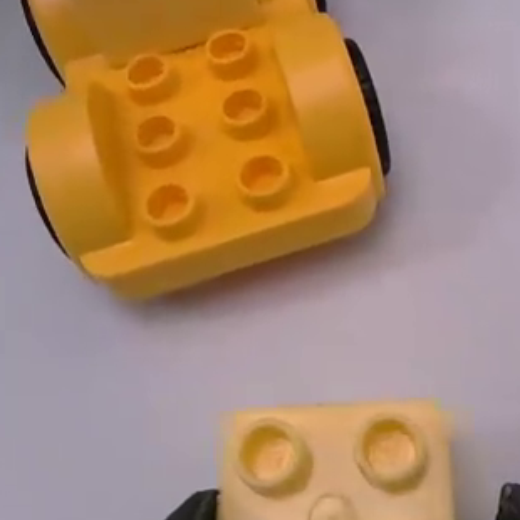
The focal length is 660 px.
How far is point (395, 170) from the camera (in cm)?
13.4
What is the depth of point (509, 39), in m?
0.147
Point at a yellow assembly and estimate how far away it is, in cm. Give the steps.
Position in the image: (210, 143)
Edge pixels: (36, 109), (327, 16)
Size in pixels = sqrt((327 - 36)**2 + (109 - 16)**2) = 305 px
Actual size ~ 5.2 cm
Distance from the camera = focal length * actual size / size in pixels = 660 * 5.2 / 305 = 11.3 cm
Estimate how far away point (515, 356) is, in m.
0.113
